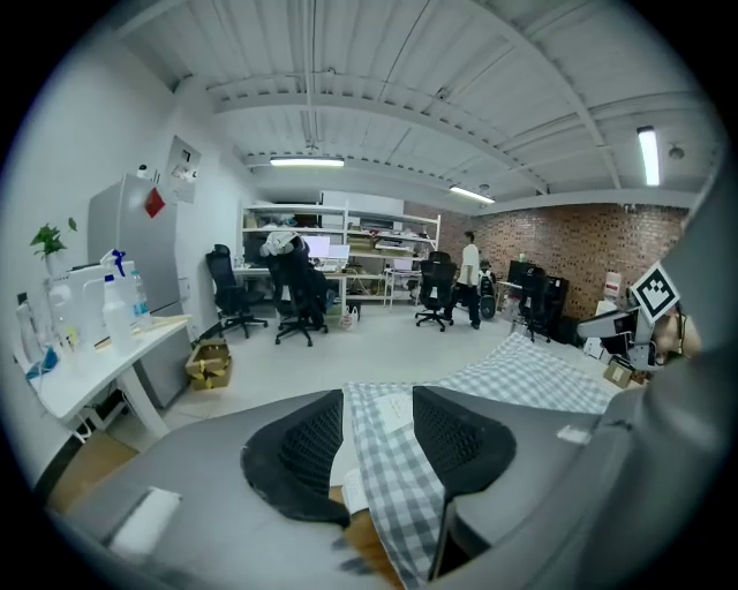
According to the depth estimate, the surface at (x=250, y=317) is 2.11 meters from the camera.
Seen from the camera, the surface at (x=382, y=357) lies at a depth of 1.74 meters.
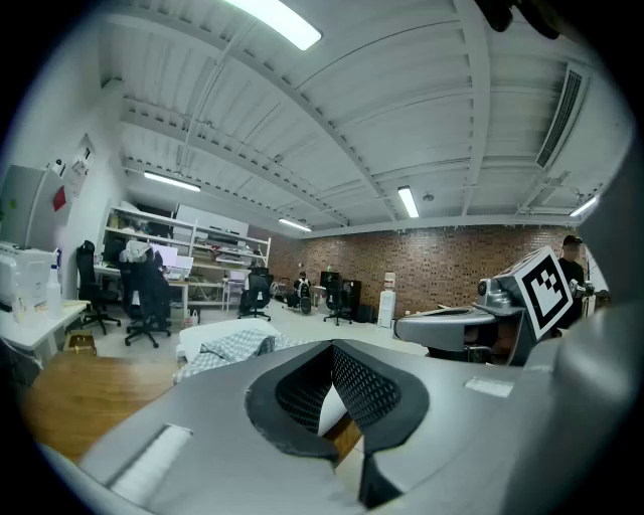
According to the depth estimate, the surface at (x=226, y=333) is 0.51 meters from the camera.
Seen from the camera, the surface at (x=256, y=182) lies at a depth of 2.84 meters.
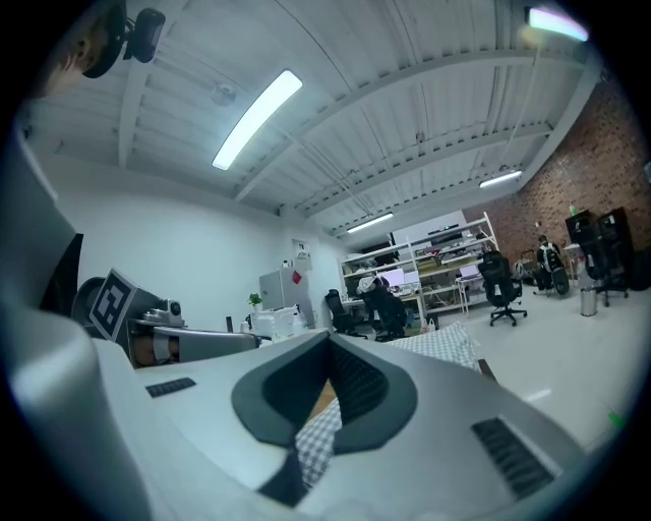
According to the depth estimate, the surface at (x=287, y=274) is 1.97 meters from the camera.
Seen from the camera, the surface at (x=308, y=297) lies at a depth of 2.19 meters.
